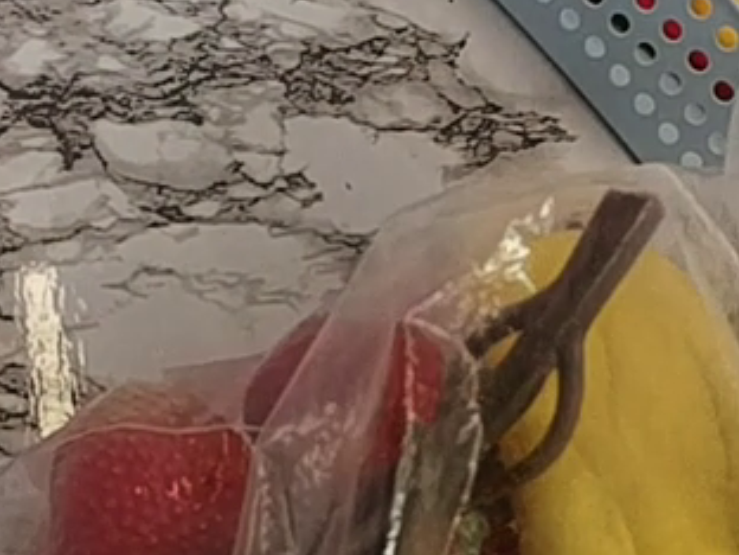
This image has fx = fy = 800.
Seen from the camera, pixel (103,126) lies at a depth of 21.3 cm.
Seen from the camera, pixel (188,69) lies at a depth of 23.5 cm.
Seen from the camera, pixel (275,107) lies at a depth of 24.4 cm.
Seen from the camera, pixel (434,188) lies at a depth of 26.1 cm.
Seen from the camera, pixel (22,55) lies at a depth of 21.0 cm.
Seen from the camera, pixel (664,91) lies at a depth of 28.9 cm.
